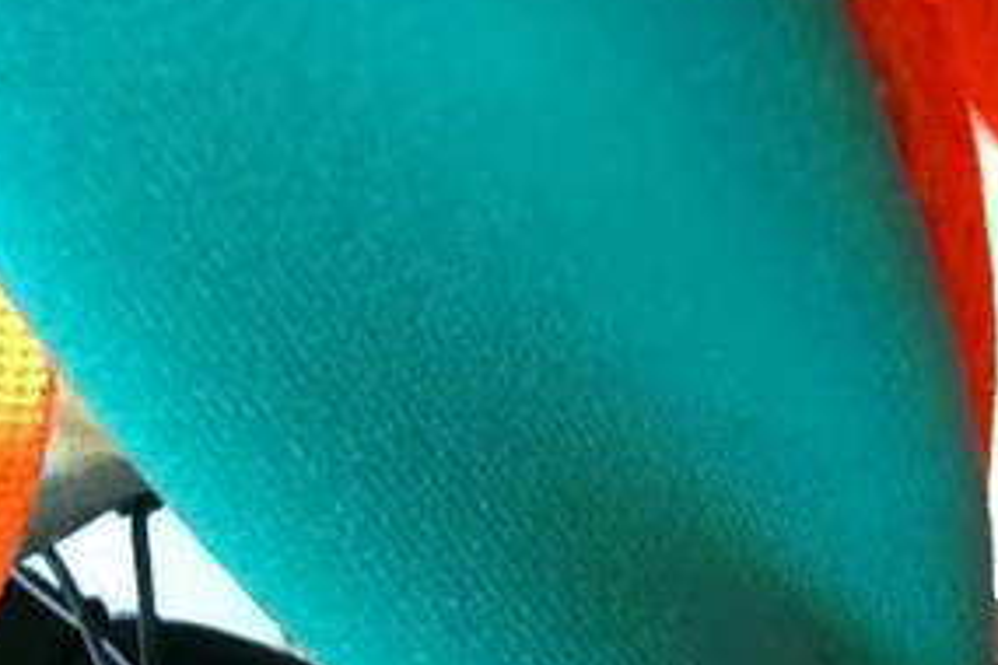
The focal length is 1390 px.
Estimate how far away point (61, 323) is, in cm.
5.3
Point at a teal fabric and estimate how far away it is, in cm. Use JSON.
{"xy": [362, 43], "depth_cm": 5.0}
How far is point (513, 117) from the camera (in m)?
0.051
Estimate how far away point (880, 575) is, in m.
0.060
